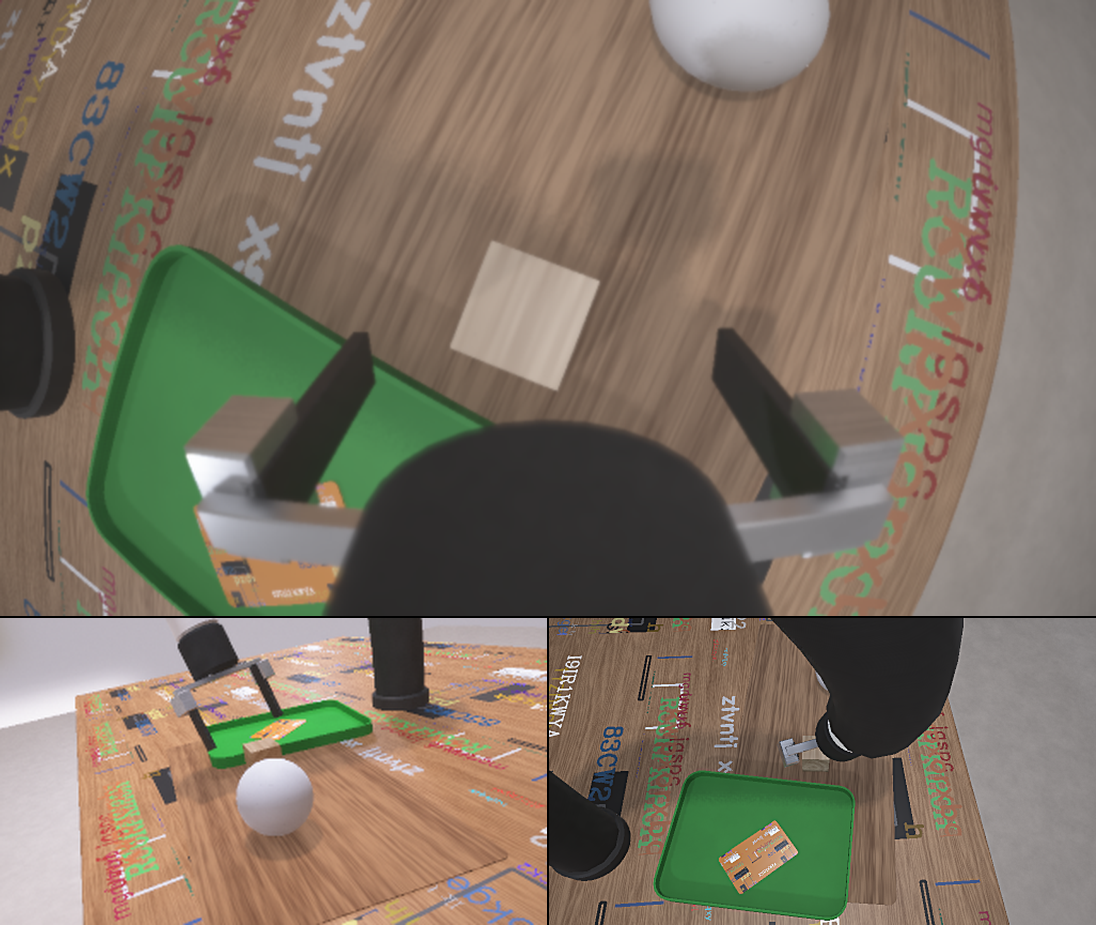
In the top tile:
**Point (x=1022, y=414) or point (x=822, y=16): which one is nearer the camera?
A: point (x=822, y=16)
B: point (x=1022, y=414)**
A: point (x=822, y=16)

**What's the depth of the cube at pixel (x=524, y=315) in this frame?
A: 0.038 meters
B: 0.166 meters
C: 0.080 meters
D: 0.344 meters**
B: 0.166 meters

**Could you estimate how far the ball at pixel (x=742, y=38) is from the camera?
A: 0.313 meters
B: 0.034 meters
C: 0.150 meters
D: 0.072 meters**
C: 0.150 meters

